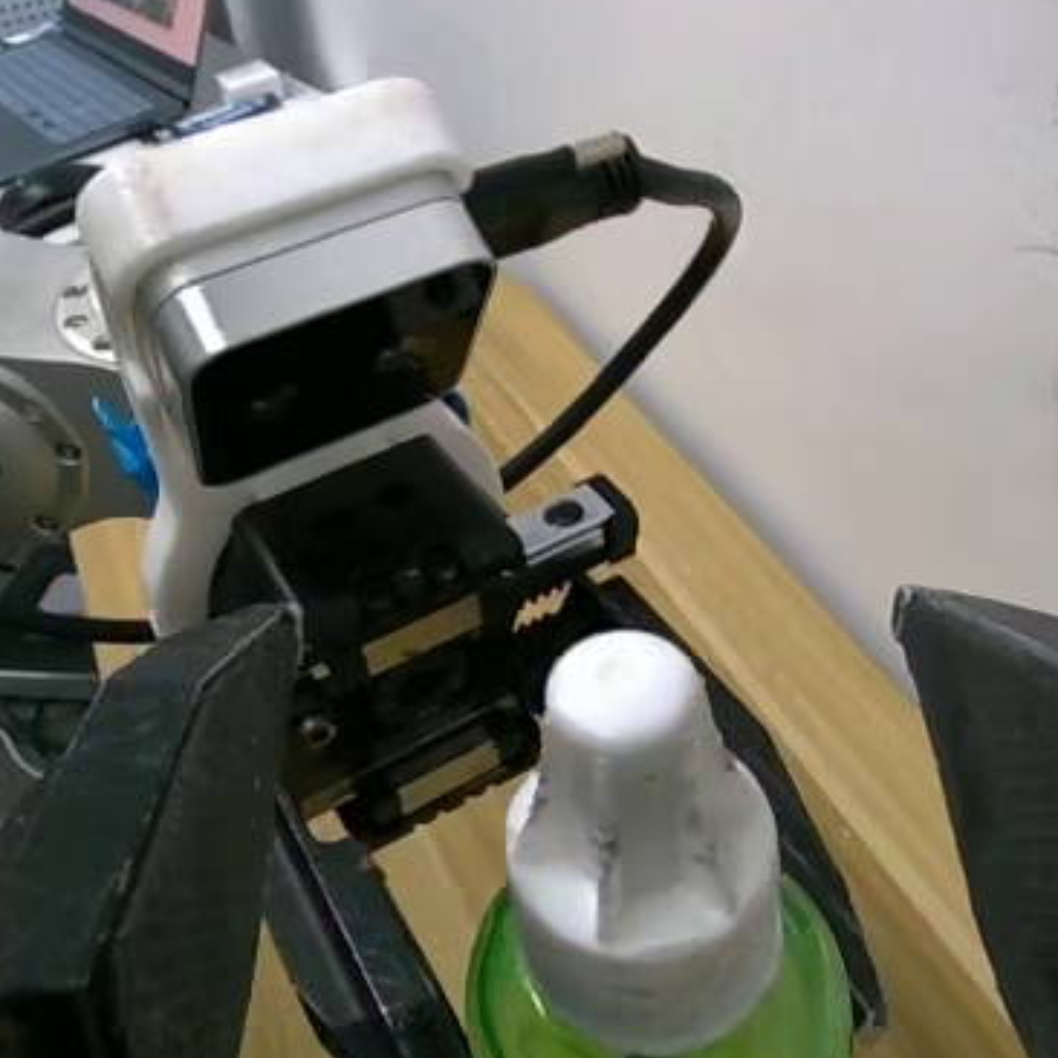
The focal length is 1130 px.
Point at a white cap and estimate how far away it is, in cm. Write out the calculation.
Location: (643, 871)
Endpoints: (510, 845), (776, 845)
Apparent size = 776 - 510 = 266 px
True size ~ 2.6 cm
Distance from the camera = focal length * true size / apparent size = 1130 * 2.6 / 266 = 11.0 cm
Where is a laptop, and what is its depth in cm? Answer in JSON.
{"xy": [111, 70], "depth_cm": 95.6}
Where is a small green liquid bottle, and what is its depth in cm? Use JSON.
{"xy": [657, 981], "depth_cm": 10.7}
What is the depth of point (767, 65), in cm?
41.6
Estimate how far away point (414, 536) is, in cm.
17.4
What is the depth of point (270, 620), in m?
0.097
